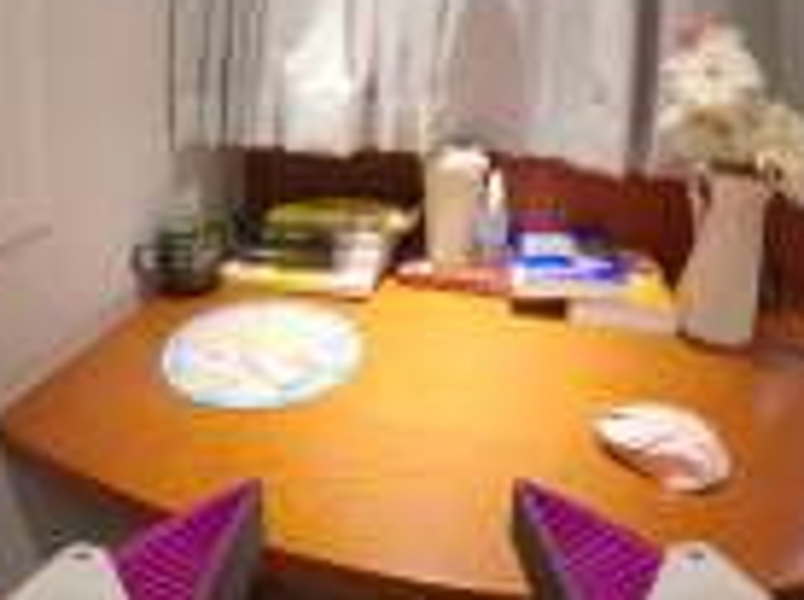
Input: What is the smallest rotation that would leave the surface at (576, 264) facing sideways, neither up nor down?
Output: 85 deg
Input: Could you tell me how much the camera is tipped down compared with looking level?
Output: 26 deg
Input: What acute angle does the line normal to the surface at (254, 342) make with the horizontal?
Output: 90 deg
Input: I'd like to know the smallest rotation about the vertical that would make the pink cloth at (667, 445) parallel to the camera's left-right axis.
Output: 46 deg
